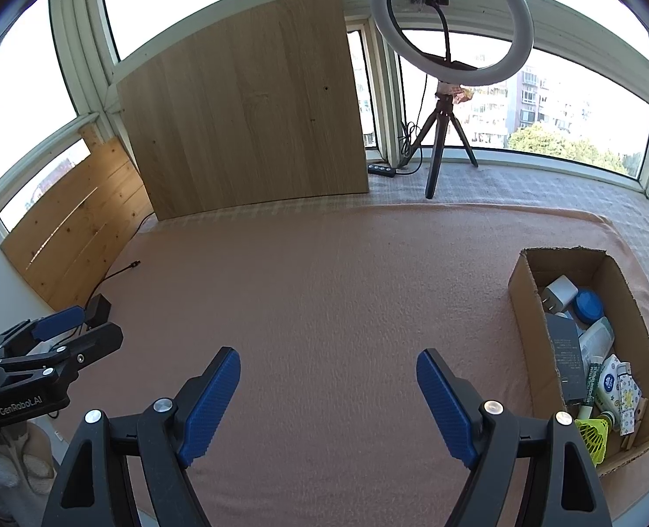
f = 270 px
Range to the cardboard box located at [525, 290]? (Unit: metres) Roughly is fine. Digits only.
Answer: 0.23
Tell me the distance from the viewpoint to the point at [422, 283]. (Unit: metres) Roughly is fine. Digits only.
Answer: 0.33
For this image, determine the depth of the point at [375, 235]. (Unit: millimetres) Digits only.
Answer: 407
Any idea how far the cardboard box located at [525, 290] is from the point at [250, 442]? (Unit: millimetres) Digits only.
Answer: 335
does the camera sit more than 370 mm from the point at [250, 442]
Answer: no
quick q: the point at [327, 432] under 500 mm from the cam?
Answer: yes
